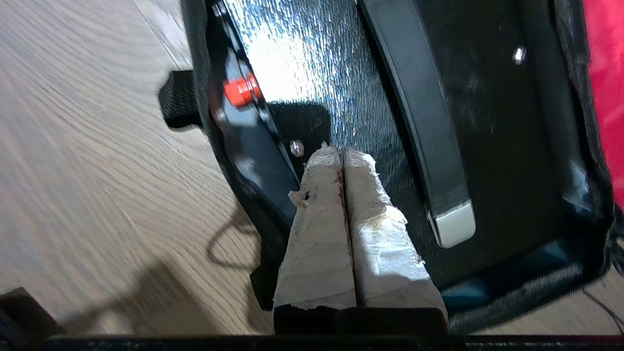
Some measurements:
Q1. Is pixel (361,48) farther from the camera than pixel (65,61), or is it the other way around?
(A) pixel (361,48)
(B) pixel (65,61)
A1. (B) pixel (65,61)

Q2. depth from camera for pixel (394,92)
(A) 8.9 cm
(B) 16.9 cm
A2. (B) 16.9 cm

Q3. Camera-to-pixel (49,147) range?
(A) 30.2 cm
(B) 49.1 cm
(C) 18.6 cm
A3. (A) 30.2 cm

Q4. what is distance of pixel (163,56) to the camera
(A) 3.5 cm
(B) 29.9 cm
(C) 7.1 cm
(D) 14.6 cm
A4. (B) 29.9 cm

Q5. How far does the camera sit from pixel (443,267)?
(A) 8.7 cm
(B) 13.4 cm
(C) 20.6 cm
A5. (C) 20.6 cm

Q6. What distance is there between pixel (510,45) and pixel (65,61)?
(A) 64.2 cm
(B) 36.6 cm
A6. (B) 36.6 cm

Q7. Depth of pixel (510,45) from the viewer?
(A) 36.3 cm
(B) 18.6 cm
(C) 9.5 cm
(D) 4.9 cm
A7. (B) 18.6 cm

Q8. what is distance between pixel (163,56) and pixel (394,92)
(A) 23.9 cm
(B) 5.7 cm
(C) 9.2 cm
(D) 14.8 cm
A8. (A) 23.9 cm

